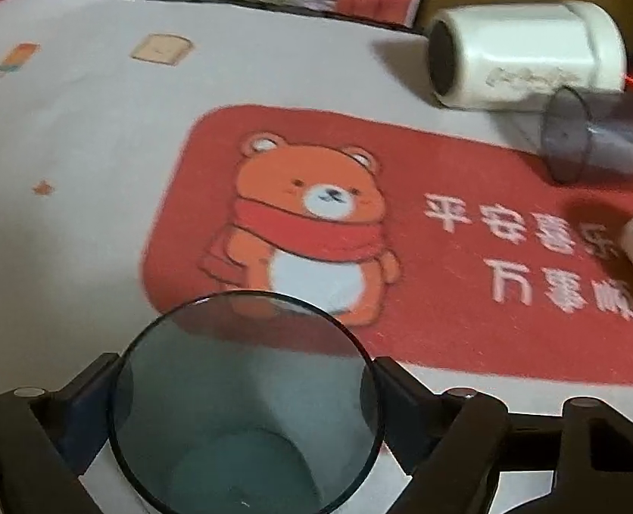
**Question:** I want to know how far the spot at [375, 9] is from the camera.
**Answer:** 66.0 centimeters

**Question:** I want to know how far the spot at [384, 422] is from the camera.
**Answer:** 13.4 centimeters

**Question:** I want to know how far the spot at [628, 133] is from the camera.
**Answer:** 31.4 centimeters

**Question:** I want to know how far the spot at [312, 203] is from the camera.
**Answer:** 30.9 centimeters

